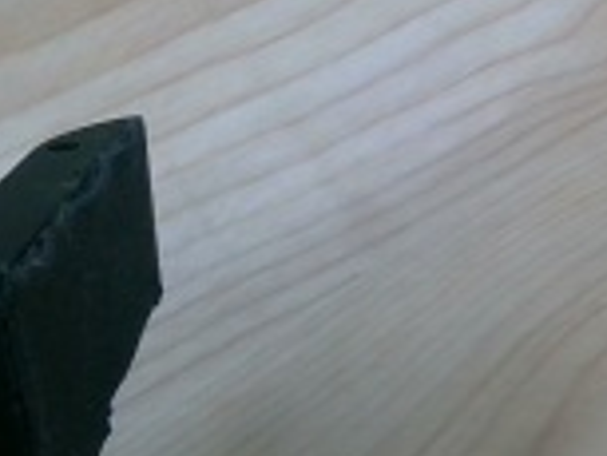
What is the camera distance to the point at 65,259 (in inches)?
3.22

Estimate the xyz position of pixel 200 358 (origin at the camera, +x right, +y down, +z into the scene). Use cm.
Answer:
(-1.5, 1.9, 13.1)

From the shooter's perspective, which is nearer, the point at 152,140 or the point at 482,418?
the point at 482,418

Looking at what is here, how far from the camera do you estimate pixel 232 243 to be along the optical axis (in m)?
0.140

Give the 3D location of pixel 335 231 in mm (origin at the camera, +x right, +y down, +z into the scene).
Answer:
(5, 1, 141)

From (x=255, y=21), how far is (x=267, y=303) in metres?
0.055

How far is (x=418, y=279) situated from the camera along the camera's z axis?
0.138 metres

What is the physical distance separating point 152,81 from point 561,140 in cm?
7.3

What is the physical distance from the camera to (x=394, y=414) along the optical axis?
12.8 centimetres

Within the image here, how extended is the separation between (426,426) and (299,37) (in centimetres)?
7.4

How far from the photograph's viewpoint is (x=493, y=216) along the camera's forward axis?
5.63 inches

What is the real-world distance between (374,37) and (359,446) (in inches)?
2.95

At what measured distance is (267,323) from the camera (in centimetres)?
13.4

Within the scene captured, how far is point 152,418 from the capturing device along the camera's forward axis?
127 millimetres

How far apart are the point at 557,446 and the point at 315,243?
4.9 cm

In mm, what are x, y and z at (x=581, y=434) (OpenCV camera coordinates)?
(42, 31, 127)

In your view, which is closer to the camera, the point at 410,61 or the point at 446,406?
the point at 446,406

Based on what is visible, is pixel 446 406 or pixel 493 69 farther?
pixel 493 69

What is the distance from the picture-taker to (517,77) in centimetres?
15.5

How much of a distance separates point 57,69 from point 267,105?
0.122 ft

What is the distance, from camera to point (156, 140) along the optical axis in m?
0.148
